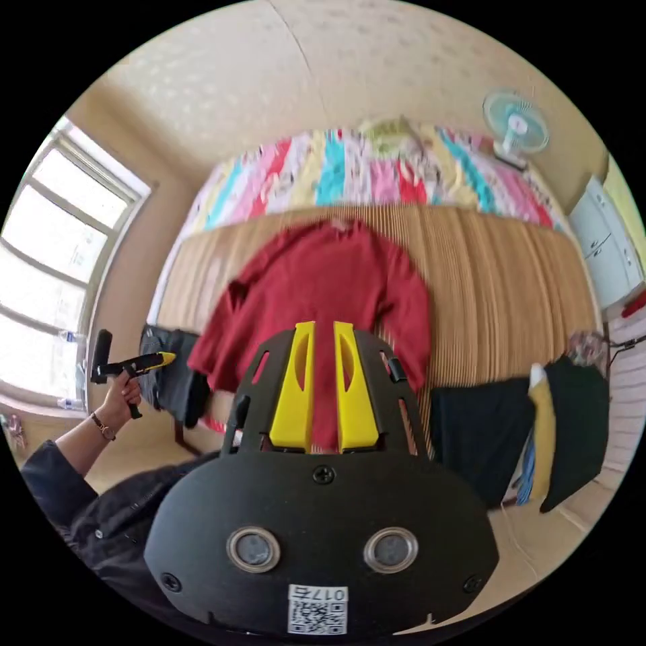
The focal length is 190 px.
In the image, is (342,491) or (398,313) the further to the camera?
(398,313)

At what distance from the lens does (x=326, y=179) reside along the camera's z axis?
70.1 cm

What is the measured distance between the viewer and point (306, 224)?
62.9 cm

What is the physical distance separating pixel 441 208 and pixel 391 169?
0.33 metres

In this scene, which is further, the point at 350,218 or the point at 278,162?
the point at 278,162

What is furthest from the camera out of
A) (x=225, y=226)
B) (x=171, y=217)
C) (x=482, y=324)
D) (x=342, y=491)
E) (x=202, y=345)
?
(x=171, y=217)

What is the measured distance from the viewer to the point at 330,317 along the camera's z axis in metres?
0.50

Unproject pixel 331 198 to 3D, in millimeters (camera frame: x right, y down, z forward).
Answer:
(33, -534, 656)

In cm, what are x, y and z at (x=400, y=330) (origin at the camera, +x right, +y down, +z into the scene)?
(19.8, -0.1, 46.3)

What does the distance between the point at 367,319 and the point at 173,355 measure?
705 mm

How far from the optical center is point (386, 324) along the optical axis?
1.585ft

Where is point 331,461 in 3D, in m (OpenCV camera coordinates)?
(0.002, 0.039, 0.048)

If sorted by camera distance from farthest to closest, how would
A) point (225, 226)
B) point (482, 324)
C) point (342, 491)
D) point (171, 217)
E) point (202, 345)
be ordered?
1. point (171, 217)
2. point (225, 226)
3. point (202, 345)
4. point (482, 324)
5. point (342, 491)

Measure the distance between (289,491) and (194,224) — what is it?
1.43 m

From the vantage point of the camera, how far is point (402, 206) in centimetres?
55.9

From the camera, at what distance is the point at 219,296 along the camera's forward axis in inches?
26.05

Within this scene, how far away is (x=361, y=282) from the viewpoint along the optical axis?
20.56 inches

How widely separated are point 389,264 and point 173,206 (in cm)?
192.2

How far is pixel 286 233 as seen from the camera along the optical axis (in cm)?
62.2

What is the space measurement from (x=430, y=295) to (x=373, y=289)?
0.16 m

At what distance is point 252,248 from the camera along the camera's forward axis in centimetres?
69.3

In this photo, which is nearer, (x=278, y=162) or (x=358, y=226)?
(x=358, y=226)

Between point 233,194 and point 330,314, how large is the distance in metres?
1.02
